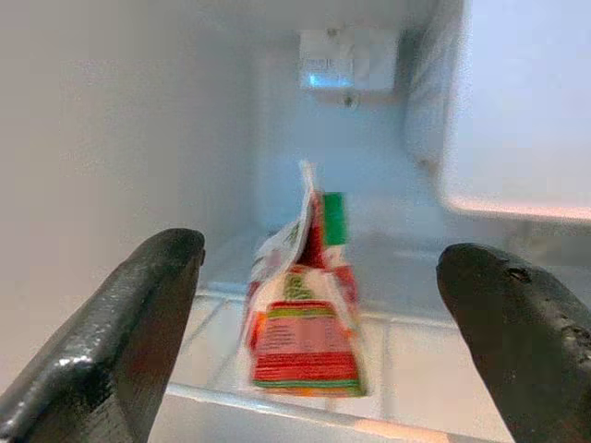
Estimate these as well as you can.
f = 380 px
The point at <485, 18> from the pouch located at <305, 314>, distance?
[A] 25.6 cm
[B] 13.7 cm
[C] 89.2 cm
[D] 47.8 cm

[B]

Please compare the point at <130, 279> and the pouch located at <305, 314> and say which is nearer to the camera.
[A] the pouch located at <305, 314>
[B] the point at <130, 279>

[B]

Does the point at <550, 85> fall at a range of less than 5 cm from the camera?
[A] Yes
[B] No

[B]

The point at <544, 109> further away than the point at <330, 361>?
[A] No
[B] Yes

[A]

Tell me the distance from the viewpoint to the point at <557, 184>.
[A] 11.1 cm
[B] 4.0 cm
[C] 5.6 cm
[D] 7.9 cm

[A]

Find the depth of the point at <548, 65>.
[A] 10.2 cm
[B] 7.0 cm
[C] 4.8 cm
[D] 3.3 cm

[A]

